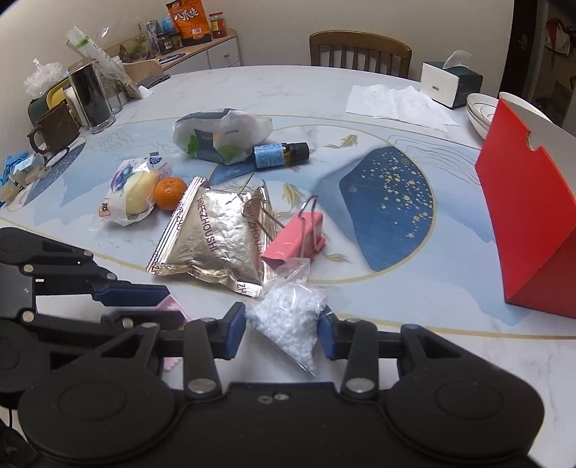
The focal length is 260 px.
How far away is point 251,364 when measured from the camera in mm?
168

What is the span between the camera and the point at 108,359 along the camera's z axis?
0.059 m

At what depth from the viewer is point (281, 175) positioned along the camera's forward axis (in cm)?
28.6

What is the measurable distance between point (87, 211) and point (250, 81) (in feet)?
1.387

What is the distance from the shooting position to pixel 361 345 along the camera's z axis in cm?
8.3

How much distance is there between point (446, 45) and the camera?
76.3 centimetres

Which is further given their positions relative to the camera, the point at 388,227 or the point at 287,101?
the point at 287,101

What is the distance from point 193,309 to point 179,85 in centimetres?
61.4

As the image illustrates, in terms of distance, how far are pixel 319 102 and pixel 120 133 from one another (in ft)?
1.263

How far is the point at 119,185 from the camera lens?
24.1 centimetres

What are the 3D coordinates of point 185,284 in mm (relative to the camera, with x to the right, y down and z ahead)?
(-79, 31, 209)

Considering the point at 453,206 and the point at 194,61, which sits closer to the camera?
the point at 453,206

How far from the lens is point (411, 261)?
208 millimetres

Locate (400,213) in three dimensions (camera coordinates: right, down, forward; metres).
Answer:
(0.115, -0.032, 0.241)

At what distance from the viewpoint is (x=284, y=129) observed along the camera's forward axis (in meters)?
0.351

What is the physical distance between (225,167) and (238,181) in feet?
0.113

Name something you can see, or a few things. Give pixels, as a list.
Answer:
- dark mug [54,128]

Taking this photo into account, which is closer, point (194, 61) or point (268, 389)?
point (268, 389)
